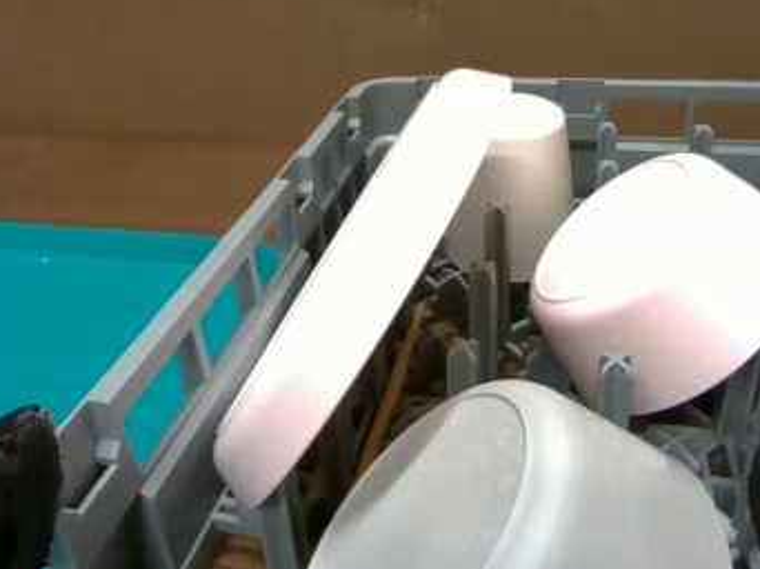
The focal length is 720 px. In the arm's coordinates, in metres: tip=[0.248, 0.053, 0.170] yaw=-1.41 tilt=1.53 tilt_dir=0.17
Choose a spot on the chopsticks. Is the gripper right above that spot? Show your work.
Chopsticks: at (385, 410)
Going straight down, the gripper lands: below the image
Gap right in the image ~ -0.019 m
Gap up in the image ~ 0.175 m
Image right, in the arm's axes = (cos(yaw), sin(yaw)) = (cos(-1.41), sin(-1.41)) = (0.160, -0.987)
Image up, in the arm's axes = (-sin(yaw), cos(yaw)) = (0.987, 0.160)
Move = gap right * image right + gap up * image up = -0.019 * (0.160, -0.987) + 0.175 * (0.987, 0.160) = (0.170, 0.047) m
Target = tip + move = (0.248, 0.053) + (0.170, 0.047) = (0.418, 0.100) m
Distance to move = sqrt(0.170**2 + 0.047**2) = 0.176 m
Lined up (within 0.02 m)? 0.176 >= 0.02, so no
